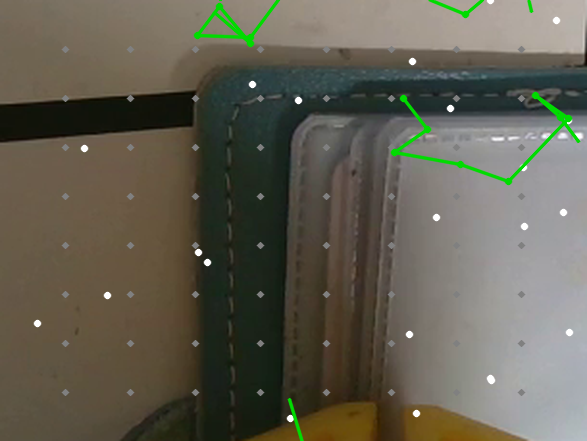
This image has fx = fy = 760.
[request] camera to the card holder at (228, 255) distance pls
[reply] 0.09 m
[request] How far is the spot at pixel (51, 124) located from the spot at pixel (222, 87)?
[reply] 0.02 m
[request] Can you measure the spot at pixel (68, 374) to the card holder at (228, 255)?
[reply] 0.02 m
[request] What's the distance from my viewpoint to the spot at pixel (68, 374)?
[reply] 0.09 m
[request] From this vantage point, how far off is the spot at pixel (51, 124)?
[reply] 0.08 m
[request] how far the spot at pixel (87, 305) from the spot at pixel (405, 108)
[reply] 0.04 m
